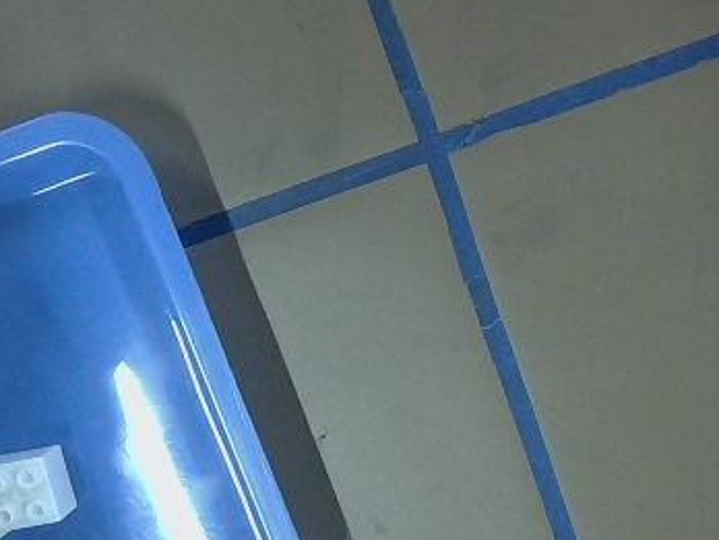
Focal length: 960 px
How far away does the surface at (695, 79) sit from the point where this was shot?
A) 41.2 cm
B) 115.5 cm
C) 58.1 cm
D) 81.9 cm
A
